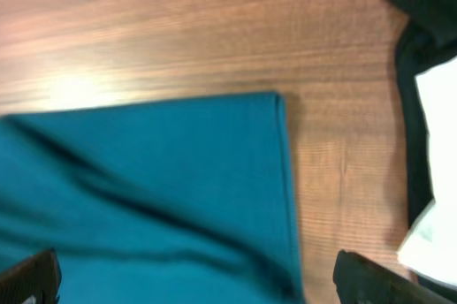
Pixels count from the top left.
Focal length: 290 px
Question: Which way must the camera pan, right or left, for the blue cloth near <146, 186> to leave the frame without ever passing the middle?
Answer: right

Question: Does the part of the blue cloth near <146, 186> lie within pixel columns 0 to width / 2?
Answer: yes

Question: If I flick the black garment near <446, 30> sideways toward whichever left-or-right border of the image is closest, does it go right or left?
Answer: right

